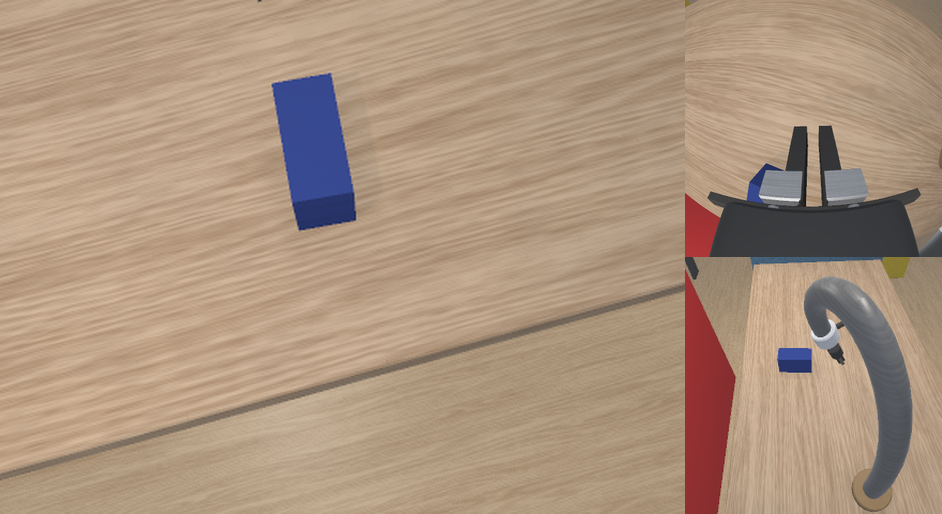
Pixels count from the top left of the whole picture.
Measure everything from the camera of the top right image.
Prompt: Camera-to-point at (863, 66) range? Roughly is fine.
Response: approximately 168 mm

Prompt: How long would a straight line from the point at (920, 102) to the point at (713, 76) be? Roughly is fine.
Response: approximately 385 mm

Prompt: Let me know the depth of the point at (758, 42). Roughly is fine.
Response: approximately 162 mm

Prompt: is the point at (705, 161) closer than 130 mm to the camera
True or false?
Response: false

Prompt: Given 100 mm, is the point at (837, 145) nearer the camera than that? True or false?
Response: false

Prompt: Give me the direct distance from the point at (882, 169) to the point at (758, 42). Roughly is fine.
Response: approximately 300 mm

